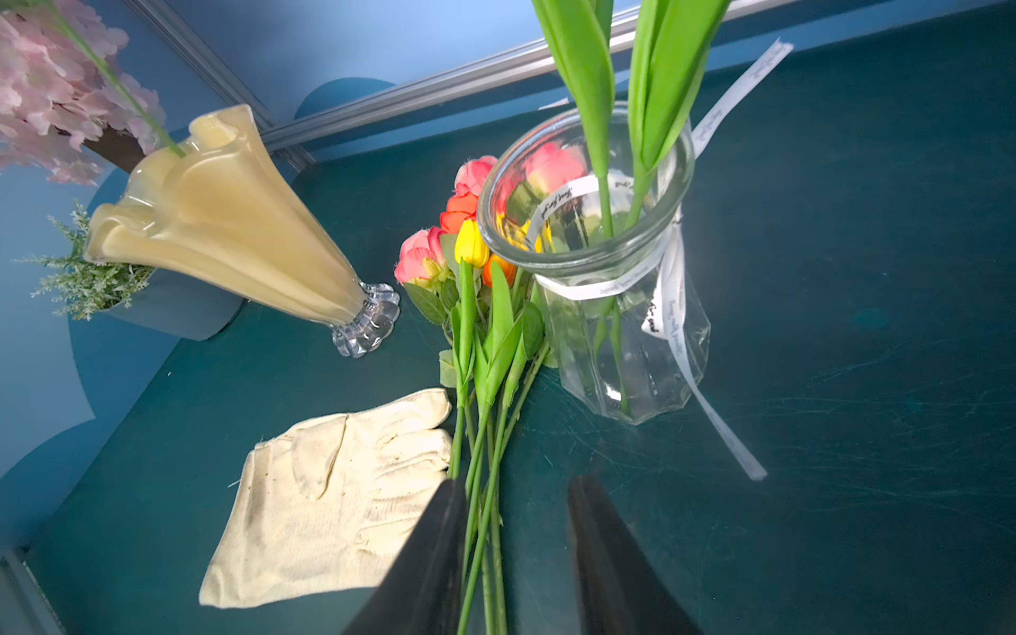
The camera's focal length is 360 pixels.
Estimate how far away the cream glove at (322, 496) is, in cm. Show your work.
Physical span: about 16.6 cm
Edges: (303, 421), (346, 588)
Span in pixels = sqrt((346 - 303)^2 + (588 - 421)^2) = 172 px
Distance from the camera = focal length * physical span / span in pixels = 360 * 16.6 / 172 = 34.7 cm
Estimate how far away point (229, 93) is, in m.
0.661
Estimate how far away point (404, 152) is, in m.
0.650
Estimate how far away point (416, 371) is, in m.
0.378
